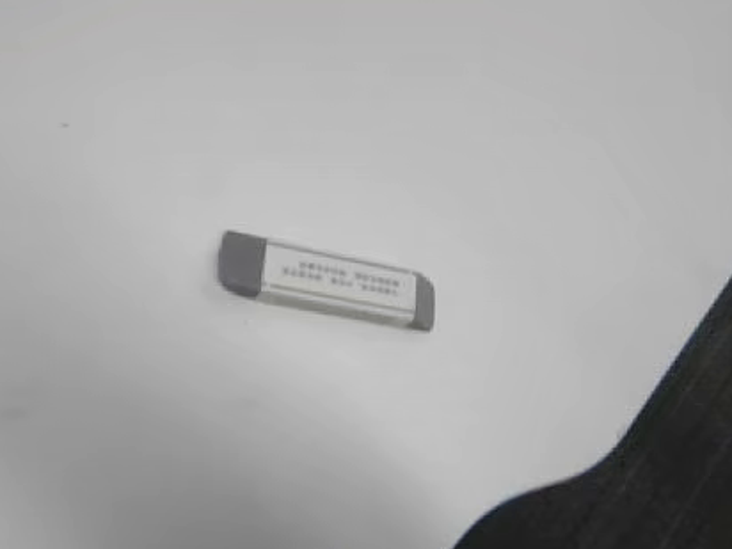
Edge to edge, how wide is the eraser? 0.017 m
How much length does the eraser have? 0.064 m
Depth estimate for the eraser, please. 0.245 m
